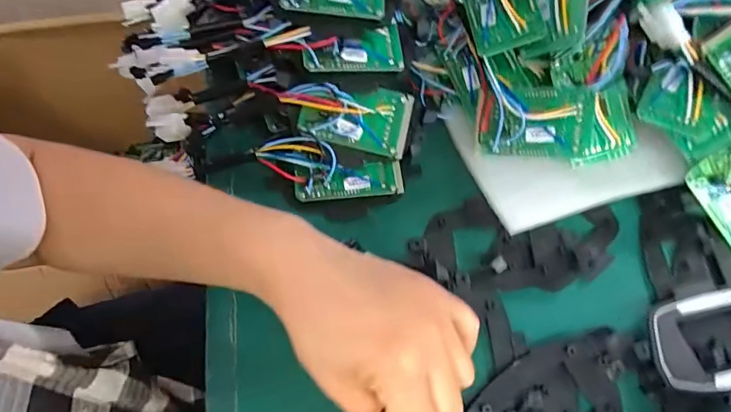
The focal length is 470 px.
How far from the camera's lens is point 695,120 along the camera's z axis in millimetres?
330

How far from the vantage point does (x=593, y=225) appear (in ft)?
1.154

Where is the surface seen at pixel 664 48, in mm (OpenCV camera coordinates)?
(201, -106, 321)

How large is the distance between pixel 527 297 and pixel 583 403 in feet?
0.237

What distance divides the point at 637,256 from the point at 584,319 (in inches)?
2.72

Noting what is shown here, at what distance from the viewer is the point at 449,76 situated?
0.380 meters

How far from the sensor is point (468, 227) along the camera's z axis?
349 mm

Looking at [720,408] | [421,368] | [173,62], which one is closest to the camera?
[421,368]

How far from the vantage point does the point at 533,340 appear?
1.021 feet

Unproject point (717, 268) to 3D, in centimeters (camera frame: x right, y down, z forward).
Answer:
(25.0, 4.4, 33.7)

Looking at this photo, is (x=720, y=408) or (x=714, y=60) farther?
(x=714, y=60)

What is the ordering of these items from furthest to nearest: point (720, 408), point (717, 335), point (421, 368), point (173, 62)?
point (173, 62)
point (717, 335)
point (720, 408)
point (421, 368)

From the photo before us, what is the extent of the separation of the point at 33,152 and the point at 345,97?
0.208 metres

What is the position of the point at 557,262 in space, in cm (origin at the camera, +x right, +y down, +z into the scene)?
(13.4, 3.9, 32.8)

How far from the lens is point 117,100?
0.966 meters

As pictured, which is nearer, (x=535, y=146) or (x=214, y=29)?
(x=535, y=146)

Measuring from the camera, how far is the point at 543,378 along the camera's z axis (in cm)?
29.5

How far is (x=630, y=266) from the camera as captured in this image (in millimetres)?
339

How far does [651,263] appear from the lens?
1.125 feet

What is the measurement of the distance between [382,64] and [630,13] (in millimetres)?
177

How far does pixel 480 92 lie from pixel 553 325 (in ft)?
0.597

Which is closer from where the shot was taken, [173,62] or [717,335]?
[717,335]

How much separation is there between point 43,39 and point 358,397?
97.0 cm
